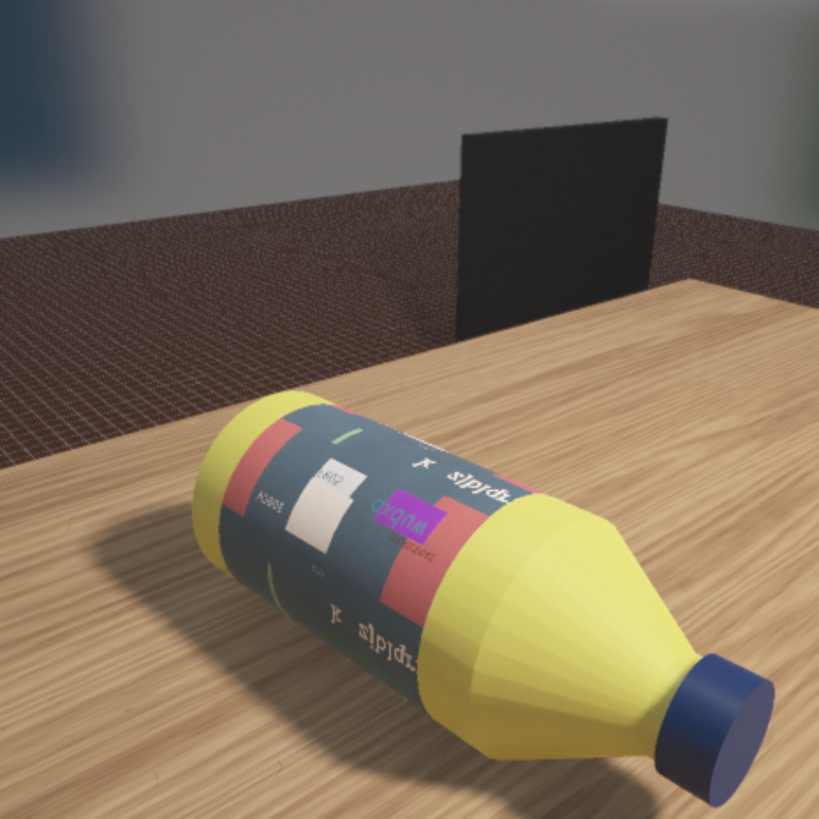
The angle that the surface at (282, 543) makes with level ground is 71°.
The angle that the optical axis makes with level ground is 24°.
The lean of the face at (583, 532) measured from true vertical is 57°.
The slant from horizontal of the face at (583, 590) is 36°.
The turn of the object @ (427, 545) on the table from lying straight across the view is 45°.
